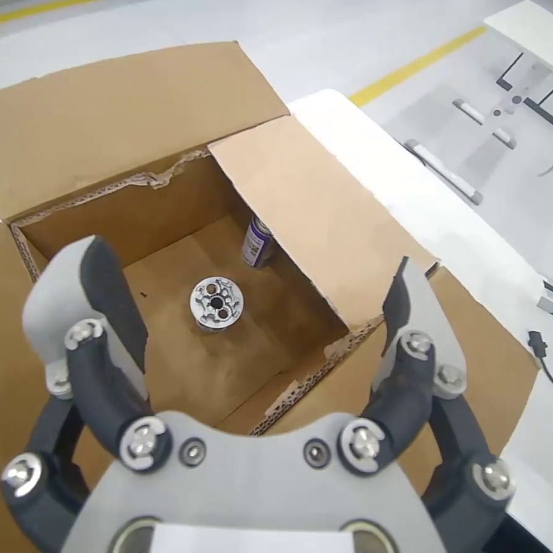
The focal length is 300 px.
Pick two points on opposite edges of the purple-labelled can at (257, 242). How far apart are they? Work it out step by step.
Physical span ≈ 4.4 cm
Endpoints: (245, 237), (276, 250)
Span in pixels = √((276 - 245)² + (250 - 237)²) = 34 px
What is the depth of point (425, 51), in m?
2.267
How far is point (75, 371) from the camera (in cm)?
6.9
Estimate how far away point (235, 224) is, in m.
0.434
